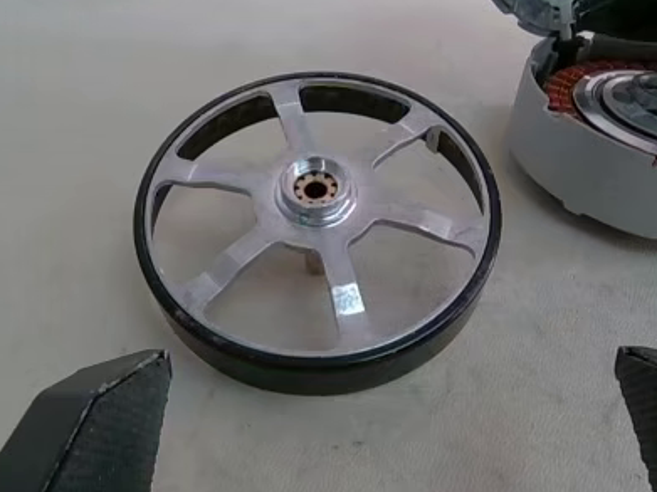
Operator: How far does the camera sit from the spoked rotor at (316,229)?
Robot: 14.8 cm
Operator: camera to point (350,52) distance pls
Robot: 27.5 cm
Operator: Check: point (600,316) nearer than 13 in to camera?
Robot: Yes
